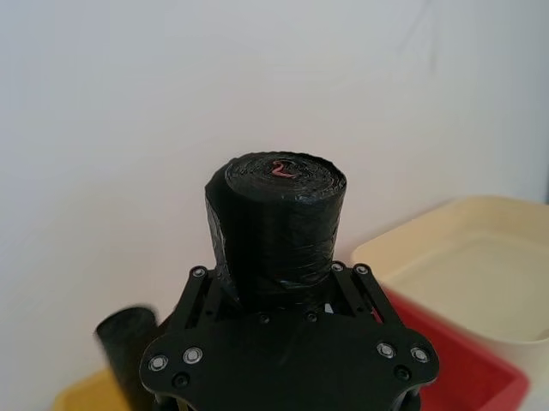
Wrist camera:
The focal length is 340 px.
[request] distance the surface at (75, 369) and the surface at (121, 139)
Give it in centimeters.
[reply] Somewhere around 26.6 centimeters.
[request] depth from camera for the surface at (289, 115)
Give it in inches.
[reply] The camera is 17.1 inches from the surface at (289, 115).
